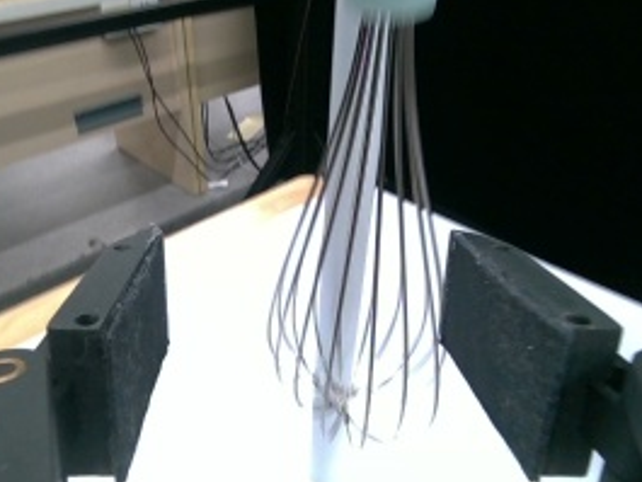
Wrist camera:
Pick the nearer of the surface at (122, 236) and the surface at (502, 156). The surface at (502, 156) is closest.
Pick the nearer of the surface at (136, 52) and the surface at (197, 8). The surface at (197, 8) is closest.
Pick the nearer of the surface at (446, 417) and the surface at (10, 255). The surface at (446, 417) is closest.
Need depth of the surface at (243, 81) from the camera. Looks like 6 ft.
